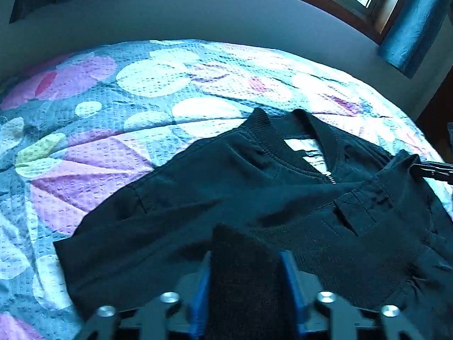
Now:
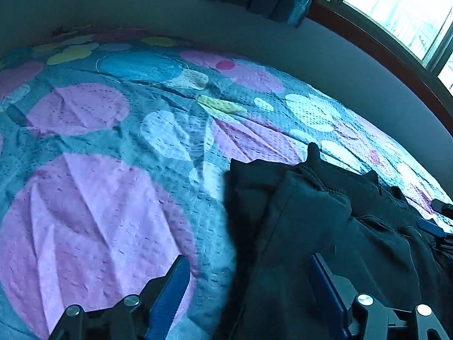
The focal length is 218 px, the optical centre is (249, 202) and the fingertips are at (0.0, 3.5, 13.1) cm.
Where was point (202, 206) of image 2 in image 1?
[59, 326]
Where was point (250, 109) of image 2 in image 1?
[70, 130]
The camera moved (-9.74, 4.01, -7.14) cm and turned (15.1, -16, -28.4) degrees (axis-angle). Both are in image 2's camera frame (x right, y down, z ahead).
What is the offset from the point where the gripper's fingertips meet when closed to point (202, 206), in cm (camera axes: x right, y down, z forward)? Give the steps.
Match in image 1: (59, 326)
Lens distortion: too large to triangulate
Estimated depth ≈ 18.0 cm
Right of the camera = (x - centre x) · depth / focal length = (202 - 249) · 18.0 / 218 = -3.9 cm
Down from the camera = (y - centre y) · depth / focal length = (206 - 202) · 18.0 / 218 = 0.3 cm
From the fingertips = (right, down, depth) - fingertips = (-3.9, 0.3, 18.0) - (0.0, 3.5, 13.1) = (-3.9, -3.2, 4.9) cm
Is that point where the fingertips would close? no
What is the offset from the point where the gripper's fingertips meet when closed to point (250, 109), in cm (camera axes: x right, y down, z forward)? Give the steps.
Match in image 1: (70, 130)
Lens distortion: too large to triangulate
Estimated depth ≈ 31.8 cm
Right of the camera ≈ 0.1 cm
Down from the camera ≈ -14.5 cm
From the fingertips = (right, down, depth) - fingertips = (0.1, -14.5, 31.8) - (0.0, 3.5, 13.1) = (0.1, -18.0, 18.7) cm
Is that point where the fingertips would close? no
